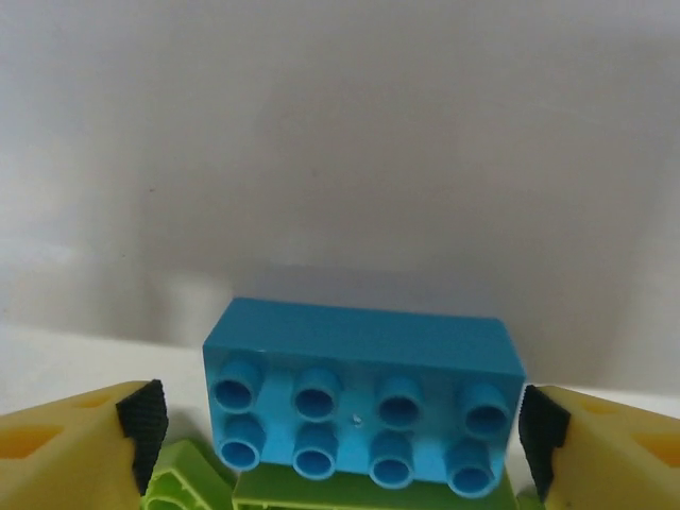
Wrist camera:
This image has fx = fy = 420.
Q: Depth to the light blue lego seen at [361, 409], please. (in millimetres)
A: About 84 millimetres from the camera.
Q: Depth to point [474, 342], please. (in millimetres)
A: About 85 millimetres.
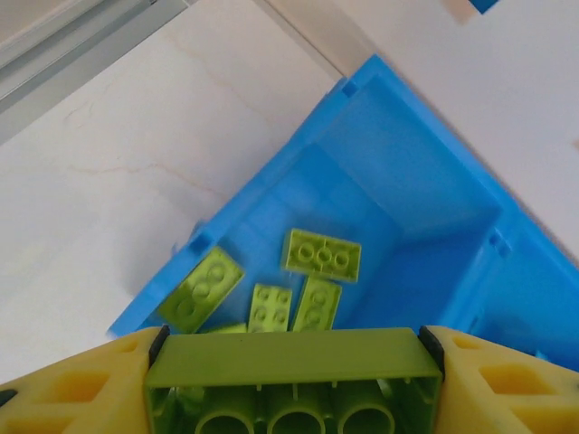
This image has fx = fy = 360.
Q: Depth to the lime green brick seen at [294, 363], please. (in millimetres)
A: About 77 millimetres from the camera.
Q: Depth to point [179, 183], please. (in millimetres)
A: About 287 millimetres.
